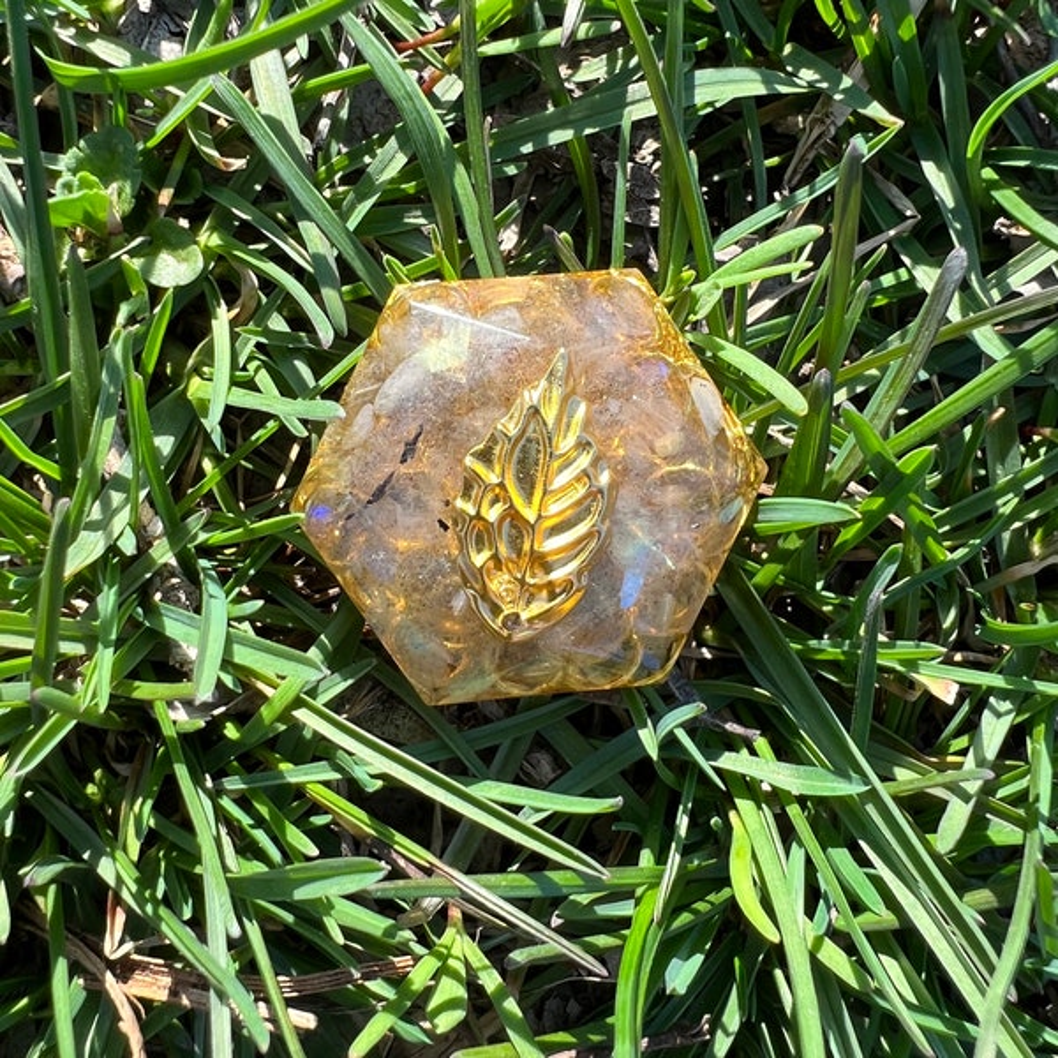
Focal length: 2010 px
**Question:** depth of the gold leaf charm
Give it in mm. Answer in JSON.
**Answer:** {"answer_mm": 177}

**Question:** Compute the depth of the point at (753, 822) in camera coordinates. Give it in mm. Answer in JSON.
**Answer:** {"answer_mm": 185}

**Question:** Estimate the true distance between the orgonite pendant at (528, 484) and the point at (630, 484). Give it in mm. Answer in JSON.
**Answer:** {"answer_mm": 10}

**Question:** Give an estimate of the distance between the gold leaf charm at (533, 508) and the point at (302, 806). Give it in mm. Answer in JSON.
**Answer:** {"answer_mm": 36}

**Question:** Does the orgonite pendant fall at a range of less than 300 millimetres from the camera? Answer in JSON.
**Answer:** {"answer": true}

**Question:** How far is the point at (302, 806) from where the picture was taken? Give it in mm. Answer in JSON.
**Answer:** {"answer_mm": 187}

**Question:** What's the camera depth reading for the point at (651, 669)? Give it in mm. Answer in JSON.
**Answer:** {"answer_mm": 182}

